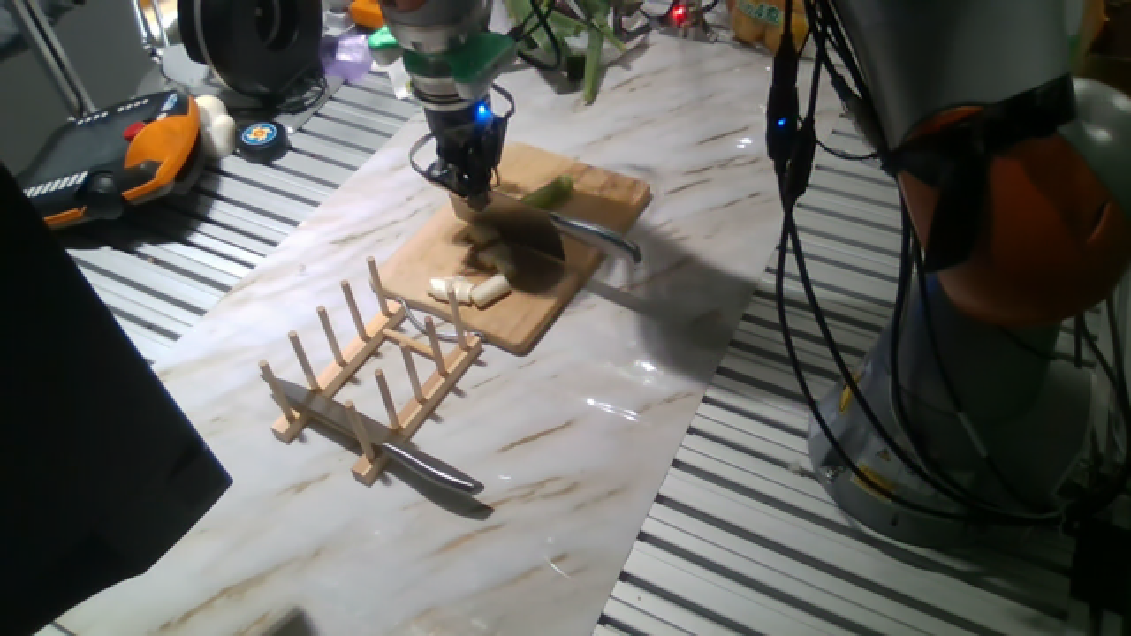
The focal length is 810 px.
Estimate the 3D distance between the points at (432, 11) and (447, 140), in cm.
17.1
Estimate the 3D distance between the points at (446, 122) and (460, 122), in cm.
1.6
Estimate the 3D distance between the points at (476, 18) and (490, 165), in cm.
22.4
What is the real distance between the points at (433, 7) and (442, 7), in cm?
0.8
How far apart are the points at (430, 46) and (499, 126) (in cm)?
19.4
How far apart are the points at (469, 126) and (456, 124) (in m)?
0.014
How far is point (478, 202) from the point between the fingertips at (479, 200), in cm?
2.1
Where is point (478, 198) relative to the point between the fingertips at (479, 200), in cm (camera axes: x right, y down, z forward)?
0.1, 0.2, -2.6
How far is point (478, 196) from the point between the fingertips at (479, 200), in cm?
2.9
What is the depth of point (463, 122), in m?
0.881
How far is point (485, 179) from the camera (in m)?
0.998
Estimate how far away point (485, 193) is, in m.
1.020
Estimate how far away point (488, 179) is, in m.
0.999
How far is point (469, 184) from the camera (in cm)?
97.3
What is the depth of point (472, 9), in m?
0.777
